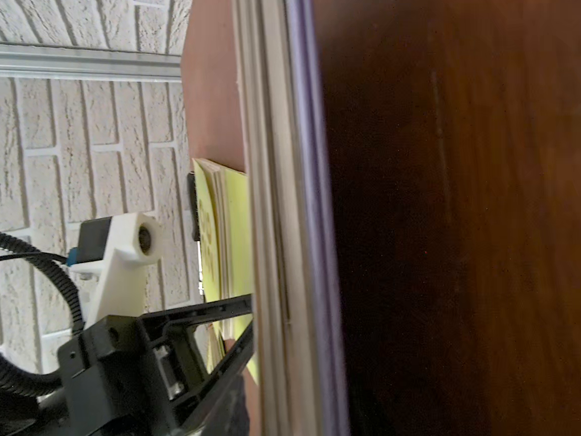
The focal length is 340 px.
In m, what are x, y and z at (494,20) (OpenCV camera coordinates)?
(0.040, -0.036, 0.064)

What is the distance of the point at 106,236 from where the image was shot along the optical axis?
24.7 cm

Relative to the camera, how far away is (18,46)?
1.720ft

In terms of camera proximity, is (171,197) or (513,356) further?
(171,197)

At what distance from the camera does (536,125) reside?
59 mm

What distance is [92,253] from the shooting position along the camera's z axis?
9.68 inches

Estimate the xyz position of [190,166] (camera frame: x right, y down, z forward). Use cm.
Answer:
(-18.7, -9.3, 63.9)

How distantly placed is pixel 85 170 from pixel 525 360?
0.651 metres

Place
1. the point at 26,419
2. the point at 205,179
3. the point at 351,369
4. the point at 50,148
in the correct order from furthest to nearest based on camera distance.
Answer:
1. the point at 50,148
2. the point at 205,179
3. the point at 26,419
4. the point at 351,369

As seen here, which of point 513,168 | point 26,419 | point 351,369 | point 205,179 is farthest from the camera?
point 205,179

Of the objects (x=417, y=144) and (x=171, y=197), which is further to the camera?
(x=171, y=197)

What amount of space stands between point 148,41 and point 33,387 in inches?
20.42

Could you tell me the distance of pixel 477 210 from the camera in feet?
0.238

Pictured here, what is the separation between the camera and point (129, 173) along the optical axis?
0.602 meters

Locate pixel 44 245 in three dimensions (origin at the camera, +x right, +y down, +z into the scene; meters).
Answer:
(-0.390, 0.039, 0.550)

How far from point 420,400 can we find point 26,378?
0.701 feet

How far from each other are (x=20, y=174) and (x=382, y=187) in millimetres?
636

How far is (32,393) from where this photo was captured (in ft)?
0.659

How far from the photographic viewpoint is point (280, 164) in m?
0.072

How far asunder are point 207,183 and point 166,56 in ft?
1.249

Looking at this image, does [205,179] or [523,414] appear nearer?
[523,414]

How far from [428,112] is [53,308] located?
0.640 m

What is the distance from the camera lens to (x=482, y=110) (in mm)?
69
